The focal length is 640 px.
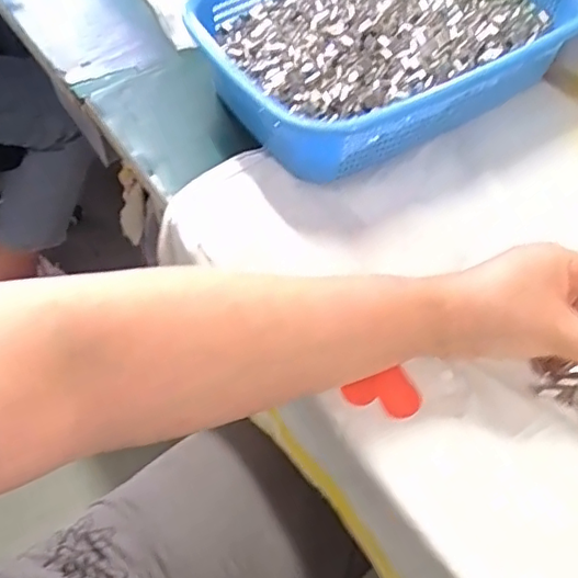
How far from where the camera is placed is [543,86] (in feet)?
1.72

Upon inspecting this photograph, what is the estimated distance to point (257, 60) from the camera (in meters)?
0.47

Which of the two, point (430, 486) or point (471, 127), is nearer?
point (430, 486)

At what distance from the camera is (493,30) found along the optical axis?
0.49 metres

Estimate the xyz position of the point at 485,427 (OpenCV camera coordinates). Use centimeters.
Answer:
(10.9, 7.7, 36.5)

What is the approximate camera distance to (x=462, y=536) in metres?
0.34

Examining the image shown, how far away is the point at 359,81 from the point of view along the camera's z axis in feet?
1.49

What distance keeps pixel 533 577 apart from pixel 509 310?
13.1 centimetres

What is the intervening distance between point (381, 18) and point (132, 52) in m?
0.24

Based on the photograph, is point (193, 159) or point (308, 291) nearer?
point (308, 291)

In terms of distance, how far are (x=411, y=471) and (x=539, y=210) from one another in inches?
8.41

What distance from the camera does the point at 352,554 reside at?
533mm

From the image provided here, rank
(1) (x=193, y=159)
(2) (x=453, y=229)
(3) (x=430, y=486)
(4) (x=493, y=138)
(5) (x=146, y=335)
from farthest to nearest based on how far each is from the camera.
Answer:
(1) (x=193, y=159) > (4) (x=493, y=138) > (2) (x=453, y=229) > (3) (x=430, y=486) > (5) (x=146, y=335)

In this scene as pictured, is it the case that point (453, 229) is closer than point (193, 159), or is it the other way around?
point (453, 229)

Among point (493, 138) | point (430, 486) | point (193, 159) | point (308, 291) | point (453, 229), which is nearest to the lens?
point (308, 291)

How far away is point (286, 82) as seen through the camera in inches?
18.06

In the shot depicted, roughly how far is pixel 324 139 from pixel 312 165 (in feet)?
0.11

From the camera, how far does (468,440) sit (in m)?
0.36

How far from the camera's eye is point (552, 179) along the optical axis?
0.47 m

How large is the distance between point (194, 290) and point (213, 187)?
17.5cm

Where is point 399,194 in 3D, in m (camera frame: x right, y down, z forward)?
(0.079, -0.068, 0.459)

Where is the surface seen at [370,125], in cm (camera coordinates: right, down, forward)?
(5.2, -10.5, 41.0)

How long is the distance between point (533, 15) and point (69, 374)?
1.505 ft
